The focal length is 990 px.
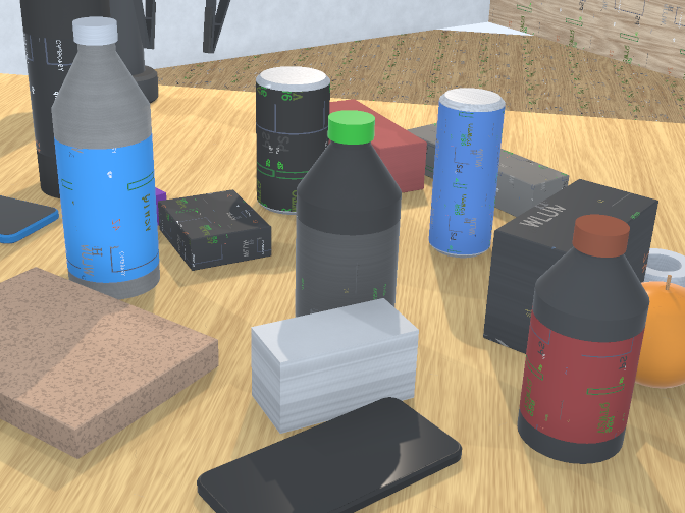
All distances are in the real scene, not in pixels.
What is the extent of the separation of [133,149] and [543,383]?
33.3 cm

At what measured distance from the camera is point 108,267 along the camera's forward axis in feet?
2.422

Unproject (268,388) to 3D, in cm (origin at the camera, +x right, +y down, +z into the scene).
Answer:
(-4.5, 8.1, 61.0)

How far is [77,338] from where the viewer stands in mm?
657

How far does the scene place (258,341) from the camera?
2.008 feet

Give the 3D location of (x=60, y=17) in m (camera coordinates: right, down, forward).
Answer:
(-0.240, -0.203, 0.847)

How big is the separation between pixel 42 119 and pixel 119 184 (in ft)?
0.731

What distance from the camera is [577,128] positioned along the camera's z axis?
1154mm

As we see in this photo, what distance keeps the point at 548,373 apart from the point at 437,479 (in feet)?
0.292

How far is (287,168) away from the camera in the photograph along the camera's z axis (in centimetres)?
88.1

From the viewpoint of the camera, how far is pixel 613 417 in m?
0.577

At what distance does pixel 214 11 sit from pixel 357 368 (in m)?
0.393

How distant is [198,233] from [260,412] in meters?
0.217

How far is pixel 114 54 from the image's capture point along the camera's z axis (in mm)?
700

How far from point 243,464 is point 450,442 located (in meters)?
0.123

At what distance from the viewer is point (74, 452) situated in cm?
57.6

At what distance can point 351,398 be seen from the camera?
2.035ft

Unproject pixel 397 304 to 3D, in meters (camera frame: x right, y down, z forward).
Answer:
(0.042, 0.037, 0.757)
